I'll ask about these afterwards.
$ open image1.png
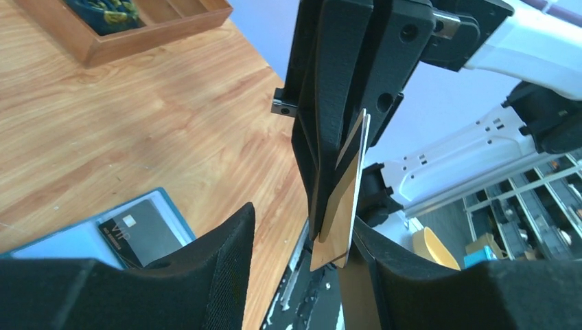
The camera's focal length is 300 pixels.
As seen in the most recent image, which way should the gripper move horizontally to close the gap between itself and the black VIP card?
Left
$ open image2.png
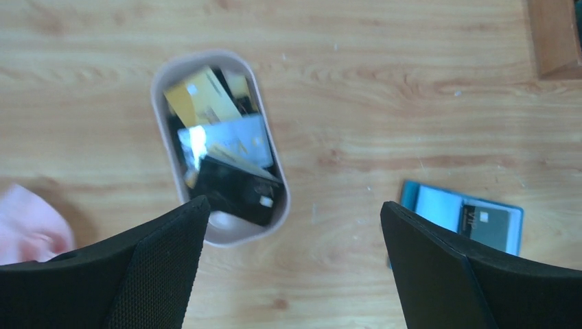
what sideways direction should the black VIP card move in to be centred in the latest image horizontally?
Left
